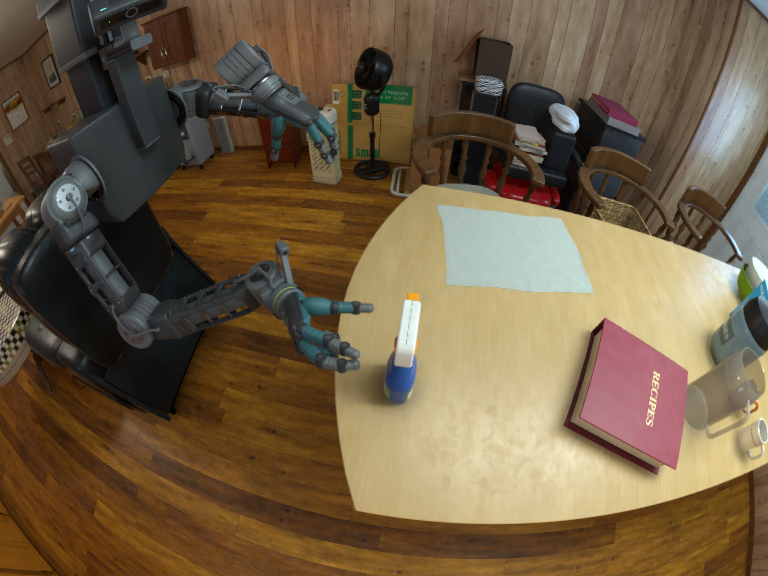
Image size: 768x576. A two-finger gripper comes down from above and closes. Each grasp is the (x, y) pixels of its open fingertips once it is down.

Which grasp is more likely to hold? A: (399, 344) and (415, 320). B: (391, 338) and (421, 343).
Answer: B

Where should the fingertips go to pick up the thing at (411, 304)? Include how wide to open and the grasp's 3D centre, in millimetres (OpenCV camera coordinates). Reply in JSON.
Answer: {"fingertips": [[391, 330], [423, 334]], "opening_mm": 45, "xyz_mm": [33, 62, 431]}

